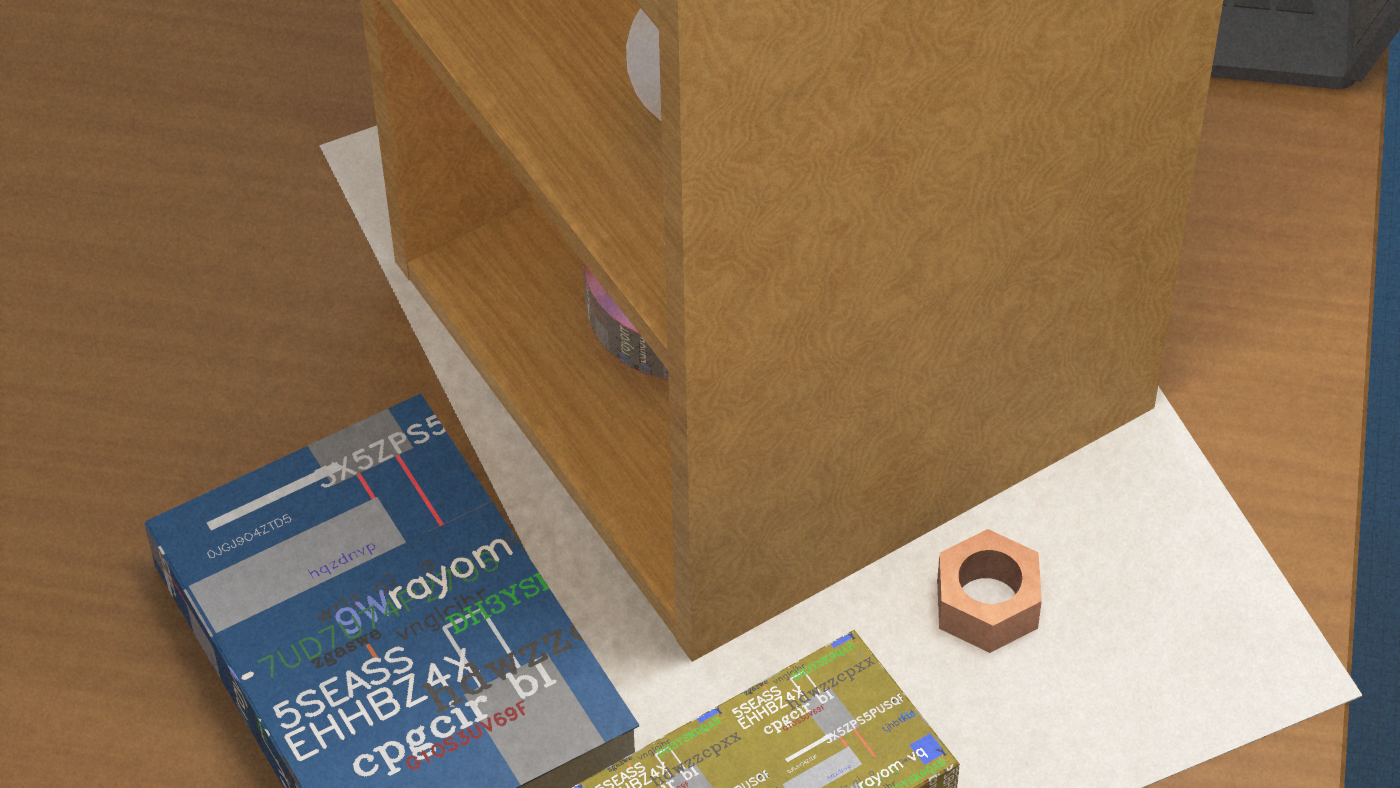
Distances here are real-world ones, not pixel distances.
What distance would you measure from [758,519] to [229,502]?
0.699 ft

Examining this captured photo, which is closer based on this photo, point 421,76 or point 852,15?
point 852,15

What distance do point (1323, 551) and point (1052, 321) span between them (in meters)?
0.16

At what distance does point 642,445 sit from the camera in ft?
4.53

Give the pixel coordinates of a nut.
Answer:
(990,564)

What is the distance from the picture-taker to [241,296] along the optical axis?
144.1cm

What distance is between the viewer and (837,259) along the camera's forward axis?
1.18m

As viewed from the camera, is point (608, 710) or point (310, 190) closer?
point (608, 710)

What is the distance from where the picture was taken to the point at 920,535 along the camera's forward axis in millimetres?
1366

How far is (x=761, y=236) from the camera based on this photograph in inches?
45.07

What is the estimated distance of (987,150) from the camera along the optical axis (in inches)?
46.71

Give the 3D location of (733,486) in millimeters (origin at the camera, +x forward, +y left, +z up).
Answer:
(1254, -12, -34)

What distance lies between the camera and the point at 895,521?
1346mm

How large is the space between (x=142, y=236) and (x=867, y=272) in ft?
1.29

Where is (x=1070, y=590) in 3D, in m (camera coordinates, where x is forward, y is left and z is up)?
(1.352, -0.145, -0.077)

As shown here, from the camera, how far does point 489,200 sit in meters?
1.44

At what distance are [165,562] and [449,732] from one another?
13.8cm

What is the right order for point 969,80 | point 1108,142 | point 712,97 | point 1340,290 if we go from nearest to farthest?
point 712,97 < point 969,80 < point 1108,142 < point 1340,290
